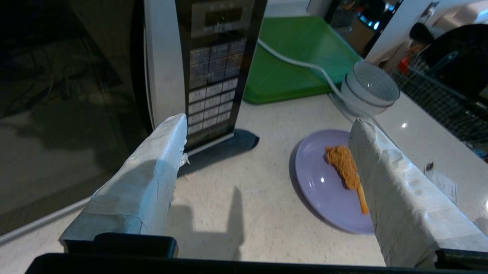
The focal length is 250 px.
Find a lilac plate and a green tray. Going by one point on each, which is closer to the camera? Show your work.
Lilac plate: at (334, 201), depth ≈ 40.6 cm
Green tray: at (300, 37), depth ≈ 66.4 cm
Depths: 40.6 < 66.4
Answer: lilac plate
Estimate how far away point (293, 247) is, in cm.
34.6
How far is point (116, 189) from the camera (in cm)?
7.6
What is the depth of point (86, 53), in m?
0.176
